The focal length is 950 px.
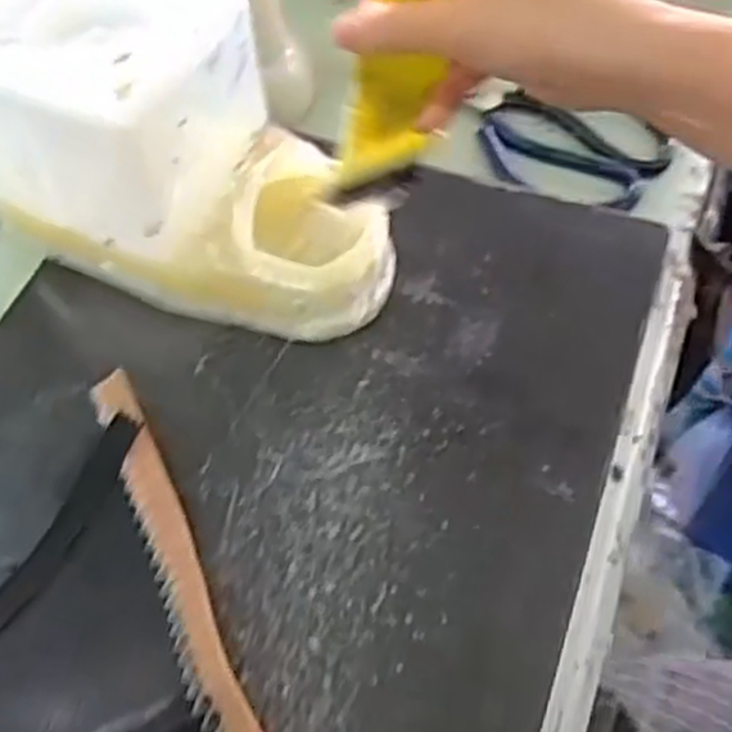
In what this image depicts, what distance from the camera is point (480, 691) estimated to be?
0.371 m

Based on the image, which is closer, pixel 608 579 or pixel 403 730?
pixel 403 730

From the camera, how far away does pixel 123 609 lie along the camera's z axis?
0.368 meters

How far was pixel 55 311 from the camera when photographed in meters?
0.466

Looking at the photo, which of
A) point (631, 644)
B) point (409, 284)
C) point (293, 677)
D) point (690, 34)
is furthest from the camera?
point (631, 644)

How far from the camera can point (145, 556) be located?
0.378 metres

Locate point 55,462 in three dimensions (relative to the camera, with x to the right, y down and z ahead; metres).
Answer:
(-0.136, 0.043, 0.413)

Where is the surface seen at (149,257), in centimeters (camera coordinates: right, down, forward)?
(-10.0, -5.0, 43.2)

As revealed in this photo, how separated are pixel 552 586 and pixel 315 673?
0.101 metres

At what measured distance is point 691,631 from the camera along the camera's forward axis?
3.728 ft

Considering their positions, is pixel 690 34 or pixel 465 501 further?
pixel 465 501

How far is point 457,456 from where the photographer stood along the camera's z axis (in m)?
0.422

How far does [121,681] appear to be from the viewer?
0.351 m

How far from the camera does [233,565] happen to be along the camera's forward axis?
39.7cm

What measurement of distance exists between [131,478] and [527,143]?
12.13 inches

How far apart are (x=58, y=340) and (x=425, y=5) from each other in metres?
0.240

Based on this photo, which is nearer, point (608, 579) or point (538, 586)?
point (538, 586)

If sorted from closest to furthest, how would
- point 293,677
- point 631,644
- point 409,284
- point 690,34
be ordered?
1. point 690,34
2. point 293,677
3. point 409,284
4. point 631,644

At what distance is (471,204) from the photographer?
0.502 metres

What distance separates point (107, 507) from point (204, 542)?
4.4 centimetres

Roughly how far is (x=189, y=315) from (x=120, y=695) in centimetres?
18.0

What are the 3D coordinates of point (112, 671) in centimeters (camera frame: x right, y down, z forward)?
(-9.4, 11.2, 35.4)

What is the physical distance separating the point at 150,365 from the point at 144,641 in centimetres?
13.7
